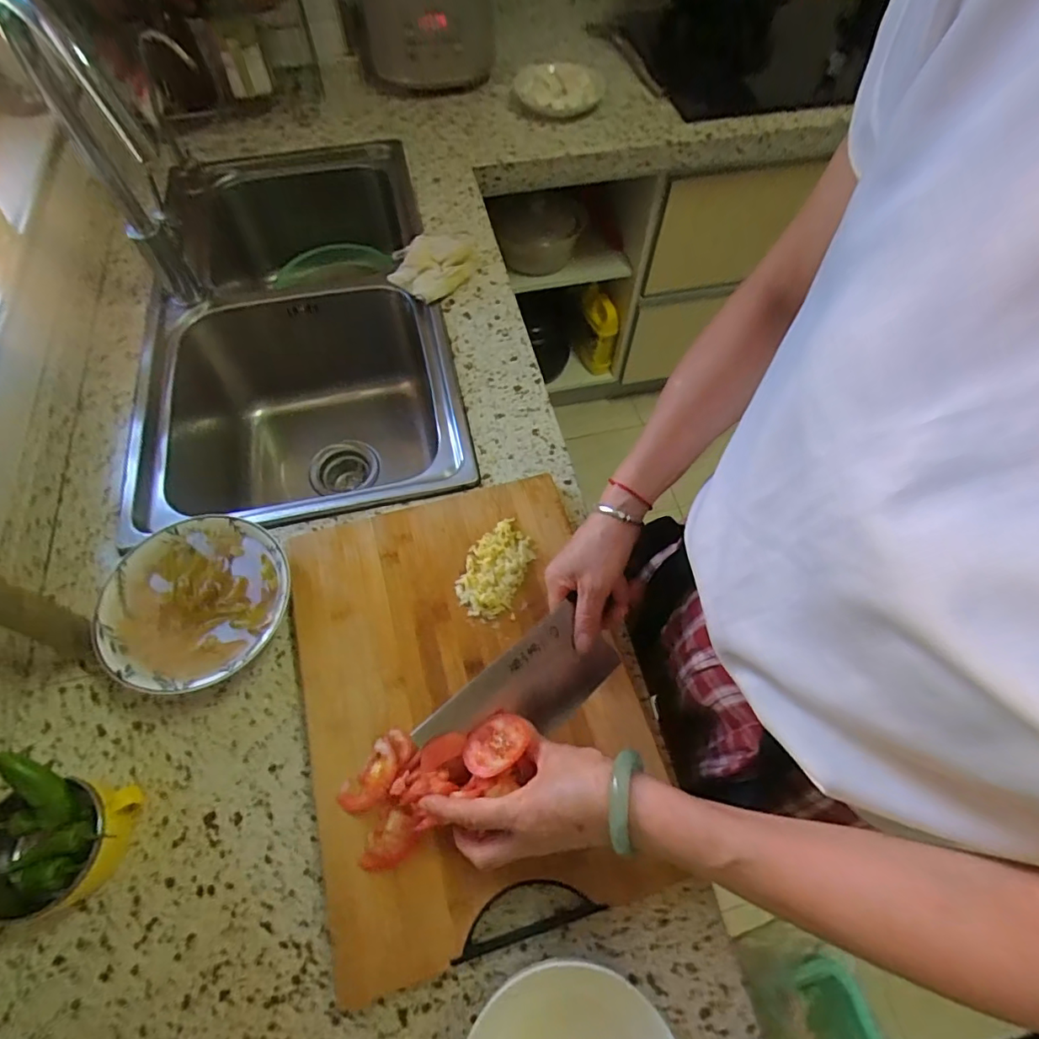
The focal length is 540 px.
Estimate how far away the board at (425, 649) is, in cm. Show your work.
Opposite edges: (337, 522), (446, 970)
Actual size ~ 42.9 cm
Size in pixels = sqrt((446 - 337)**2 + (970 - 522)**2) = 461 px
Depth = focal length * actual size / size in pixels = 540 * 42.9 / 461 = 50.3 cm
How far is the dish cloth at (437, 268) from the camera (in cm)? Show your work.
Opposite edges: (389, 274), (474, 273)
Actual size ~ 12.5 cm
Size in pixels = sqrt((474 - 389)**2 + (274 - 273)**2) = 85 px
Depth = focal length * actual size / size in pixels = 540 * 12.5 / 85 = 79.4 cm
